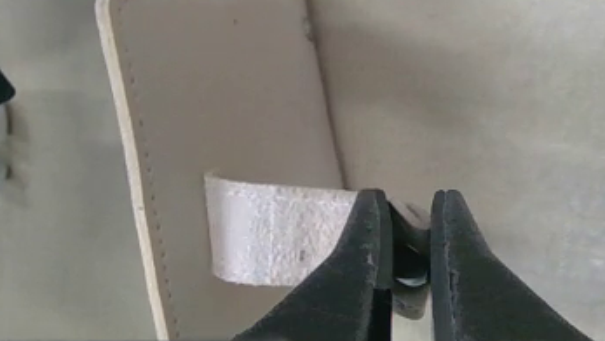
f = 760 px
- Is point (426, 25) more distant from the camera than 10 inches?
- no
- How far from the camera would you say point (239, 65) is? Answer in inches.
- The depth is 7.5 inches.
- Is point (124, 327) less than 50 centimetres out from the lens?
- yes
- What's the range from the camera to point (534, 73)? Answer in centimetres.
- Depth: 18.0 centimetres.
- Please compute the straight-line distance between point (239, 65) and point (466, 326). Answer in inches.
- Roughly 4.9 inches.
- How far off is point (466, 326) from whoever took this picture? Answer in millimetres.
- That's 81 millimetres.
